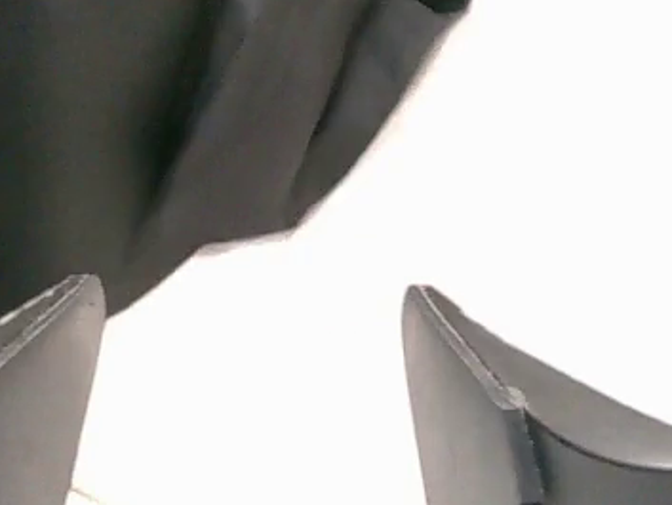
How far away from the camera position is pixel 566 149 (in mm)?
348

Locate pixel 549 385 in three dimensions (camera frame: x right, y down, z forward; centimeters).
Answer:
(2.6, 1.6, 9.4)

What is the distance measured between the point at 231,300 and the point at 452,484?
32.4 centimetres

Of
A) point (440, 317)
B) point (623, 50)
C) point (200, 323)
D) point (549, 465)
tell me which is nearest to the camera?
point (549, 465)

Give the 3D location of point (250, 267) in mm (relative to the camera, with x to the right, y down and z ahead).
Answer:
(-48, 8, 417)

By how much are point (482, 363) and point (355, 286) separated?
11.63 inches

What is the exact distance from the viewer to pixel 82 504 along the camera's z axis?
1.595 feet

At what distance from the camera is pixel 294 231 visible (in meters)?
0.399

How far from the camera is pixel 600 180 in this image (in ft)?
1.132

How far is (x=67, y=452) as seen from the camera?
12.6cm

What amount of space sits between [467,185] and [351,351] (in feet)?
0.353

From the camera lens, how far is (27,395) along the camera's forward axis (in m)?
0.104

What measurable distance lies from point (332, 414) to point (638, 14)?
0.249m

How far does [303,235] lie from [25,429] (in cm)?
30.0

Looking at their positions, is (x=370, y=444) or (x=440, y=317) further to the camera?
(x=370, y=444)

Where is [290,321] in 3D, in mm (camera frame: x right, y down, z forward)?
(-26, 37, 412)

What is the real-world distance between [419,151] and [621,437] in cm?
30.6

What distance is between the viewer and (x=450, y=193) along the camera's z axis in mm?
371

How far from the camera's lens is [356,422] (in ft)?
1.335

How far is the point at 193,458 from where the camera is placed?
450 millimetres

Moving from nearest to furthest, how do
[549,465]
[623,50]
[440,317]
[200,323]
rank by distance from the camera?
[549,465], [440,317], [623,50], [200,323]
